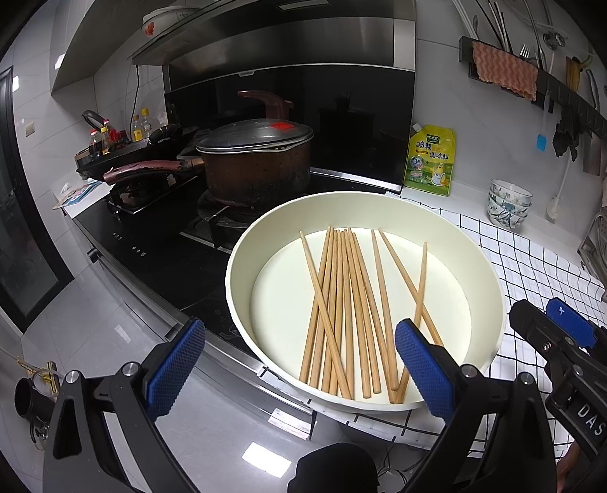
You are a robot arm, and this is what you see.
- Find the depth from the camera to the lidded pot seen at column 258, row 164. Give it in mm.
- 306 mm.
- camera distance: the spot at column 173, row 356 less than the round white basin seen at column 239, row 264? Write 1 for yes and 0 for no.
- 1
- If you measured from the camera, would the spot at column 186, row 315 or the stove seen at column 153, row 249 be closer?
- The spot at column 186, row 315.
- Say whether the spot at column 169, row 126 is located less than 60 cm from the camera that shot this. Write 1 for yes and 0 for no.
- 1
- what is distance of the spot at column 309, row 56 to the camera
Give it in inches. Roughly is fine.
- 17 in.
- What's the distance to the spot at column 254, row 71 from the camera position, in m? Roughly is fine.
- 0.52 m.
